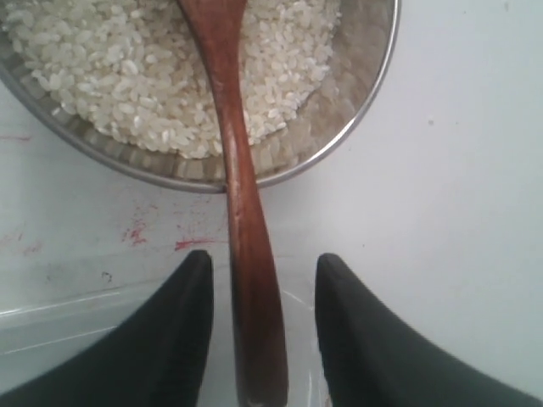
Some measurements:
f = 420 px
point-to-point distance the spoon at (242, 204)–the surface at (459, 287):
23.8 cm
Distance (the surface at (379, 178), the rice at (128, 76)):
17.0 cm
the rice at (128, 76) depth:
14.0 cm
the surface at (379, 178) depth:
26.1 cm
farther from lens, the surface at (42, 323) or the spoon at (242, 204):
the surface at (42, 323)
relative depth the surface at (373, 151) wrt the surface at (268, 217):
3.5 cm
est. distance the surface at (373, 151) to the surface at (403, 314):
10.9 cm
